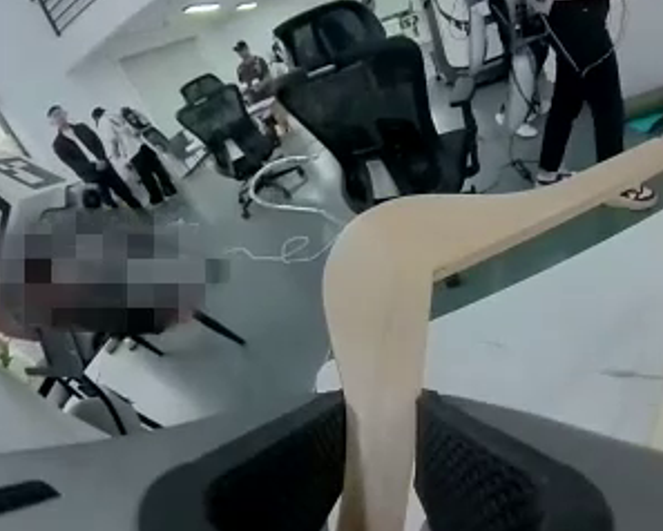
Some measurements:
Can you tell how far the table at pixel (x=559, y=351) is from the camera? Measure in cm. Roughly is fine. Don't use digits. Thirty-one centimetres
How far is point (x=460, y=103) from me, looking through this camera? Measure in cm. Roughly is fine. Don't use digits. One hundred seven centimetres
